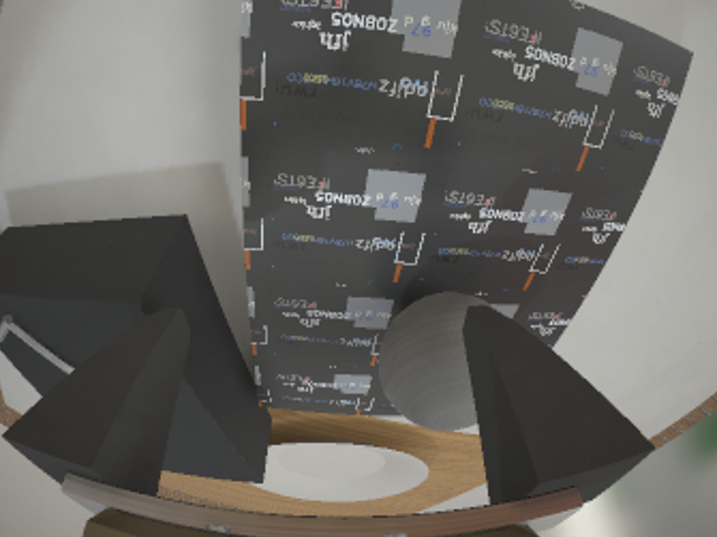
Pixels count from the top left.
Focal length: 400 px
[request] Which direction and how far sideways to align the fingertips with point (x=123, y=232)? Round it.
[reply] Left: 9cm.
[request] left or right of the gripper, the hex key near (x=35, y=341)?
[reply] Left.
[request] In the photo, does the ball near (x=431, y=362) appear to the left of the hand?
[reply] Nope.
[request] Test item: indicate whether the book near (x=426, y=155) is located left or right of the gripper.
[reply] Right.
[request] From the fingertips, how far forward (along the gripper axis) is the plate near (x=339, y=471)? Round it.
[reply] About 6cm.
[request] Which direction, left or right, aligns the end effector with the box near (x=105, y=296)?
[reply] Left.
